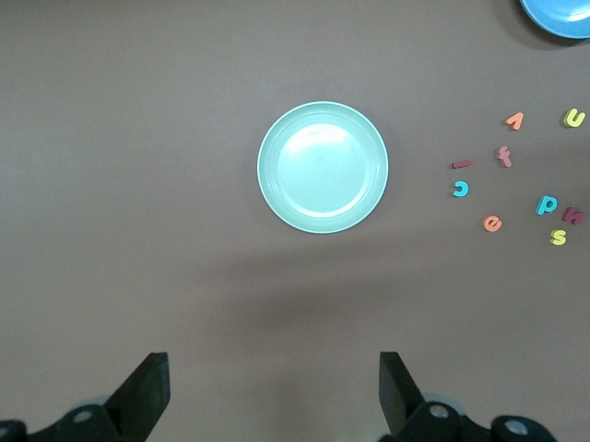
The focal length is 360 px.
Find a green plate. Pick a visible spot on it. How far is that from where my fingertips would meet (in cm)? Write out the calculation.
Where the fingertips would meet: pixel (275, 360), depth ≈ 16.4 cm
Green plate: pixel (323, 157), depth ≈ 55.4 cm
Ahead = object depth − fingertip depth = 55.4 − 16.4 = 39.0 cm
Right of the fingertips ≈ 4.9 cm
Down from the fingertips ≈ -16.8 cm
Total distance = √(ahead² + right² + down²) = √(39.0² + 4.9² + (-16.8)²) = 42.7 cm
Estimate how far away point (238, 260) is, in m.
0.588
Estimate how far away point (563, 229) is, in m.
0.572
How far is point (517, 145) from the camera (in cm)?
55.3
